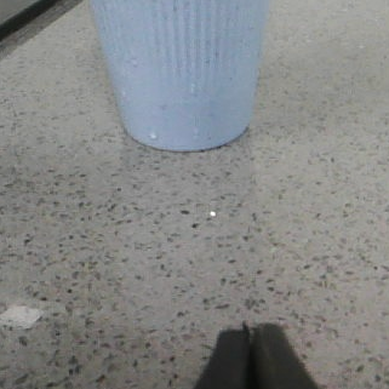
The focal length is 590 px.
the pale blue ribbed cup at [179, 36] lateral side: Left.
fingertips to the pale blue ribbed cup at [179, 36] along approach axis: 4.7 in.
